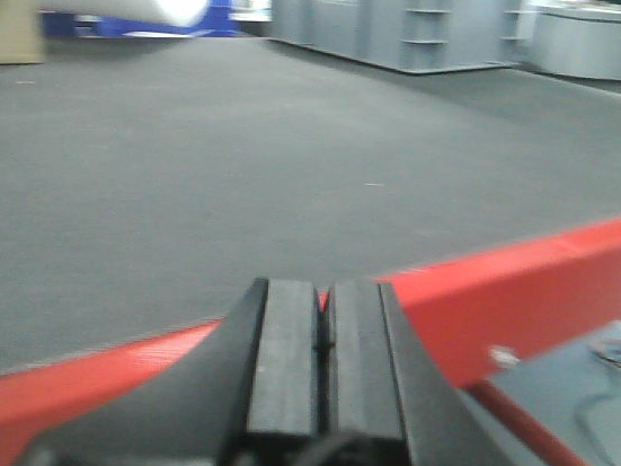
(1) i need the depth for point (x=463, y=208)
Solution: About 0.571 m from the camera.
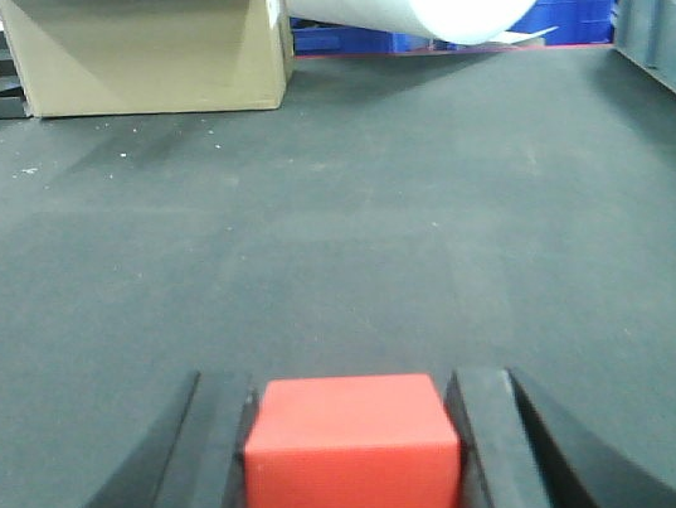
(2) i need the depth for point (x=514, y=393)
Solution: About 0.101 m from the camera.
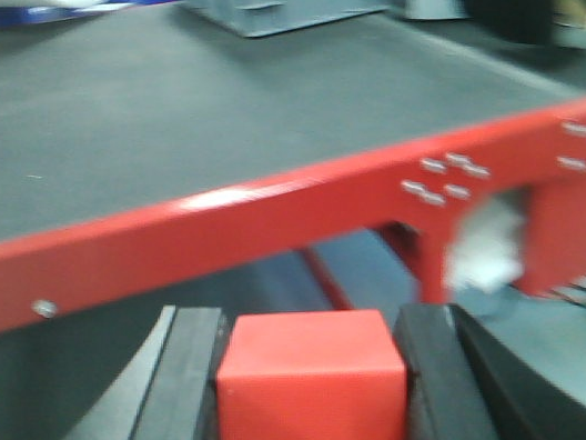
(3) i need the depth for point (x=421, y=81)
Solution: About 1.012 m from the camera.
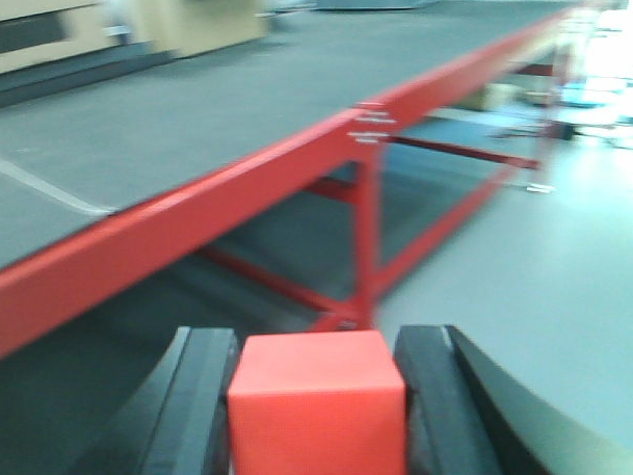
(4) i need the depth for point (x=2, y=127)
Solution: About 1.168 m from the camera.
